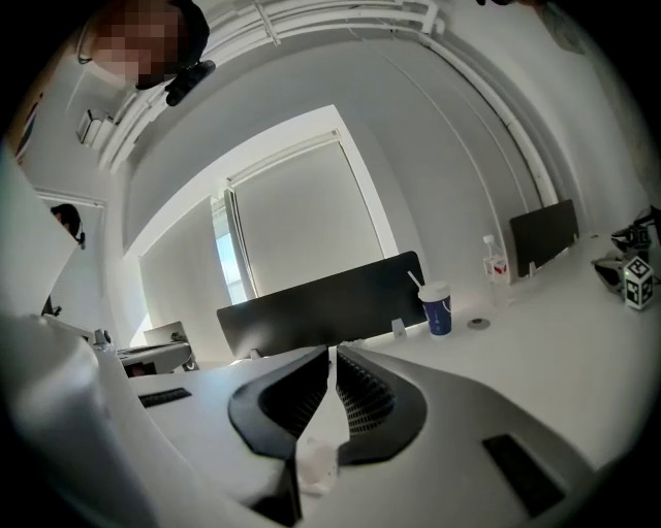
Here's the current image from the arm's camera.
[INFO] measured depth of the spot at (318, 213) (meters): 0.738
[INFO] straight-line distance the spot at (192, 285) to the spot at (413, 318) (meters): 1.191
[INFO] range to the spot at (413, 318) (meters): 0.445
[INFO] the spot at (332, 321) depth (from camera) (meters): 0.480
